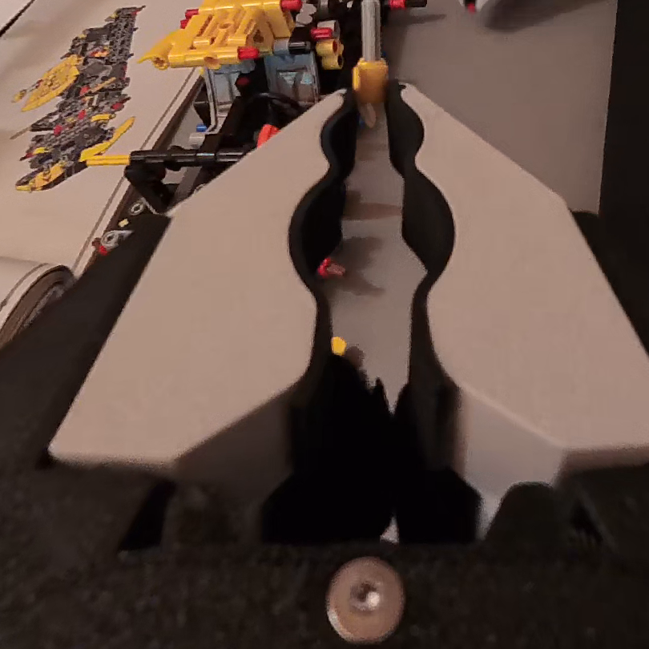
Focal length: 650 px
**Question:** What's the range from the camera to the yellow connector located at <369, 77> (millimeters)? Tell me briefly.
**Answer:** In camera coordinates, the yellow connector located at <369, 77> has a depth of 133 millimeters.

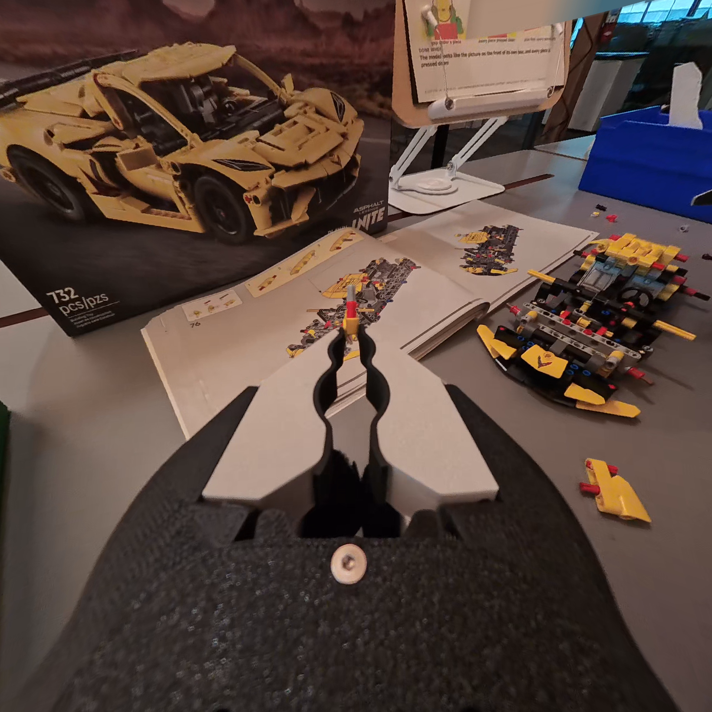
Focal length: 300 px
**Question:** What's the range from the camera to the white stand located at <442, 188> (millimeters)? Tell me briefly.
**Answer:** In camera coordinates, the white stand located at <442, 188> has a depth of 526 millimeters.

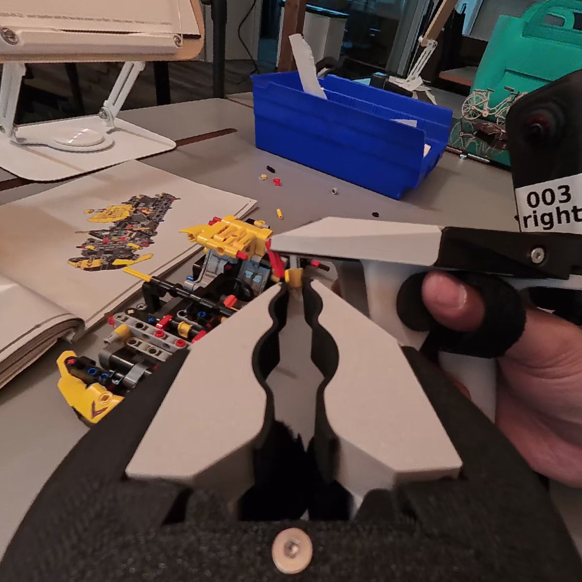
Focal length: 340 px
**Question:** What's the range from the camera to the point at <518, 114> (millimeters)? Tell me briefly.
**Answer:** In camera coordinates, the point at <518, 114> has a depth of 187 millimeters.

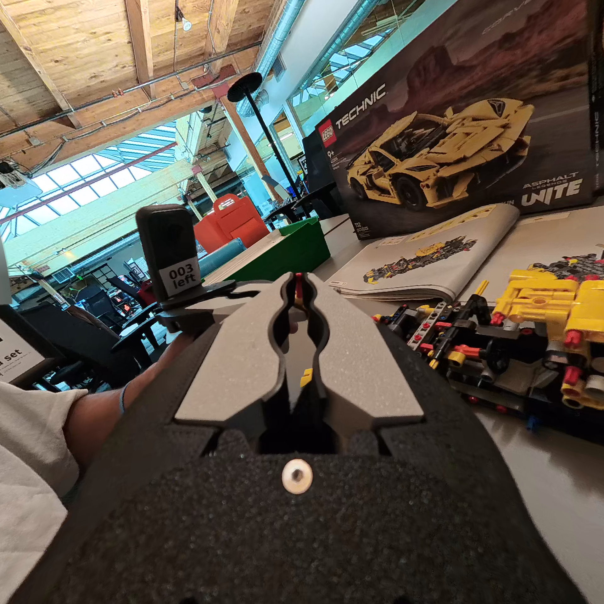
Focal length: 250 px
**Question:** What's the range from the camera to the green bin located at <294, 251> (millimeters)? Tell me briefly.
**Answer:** In camera coordinates, the green bin located at <294, 251> has a depth of 565 millimeters.

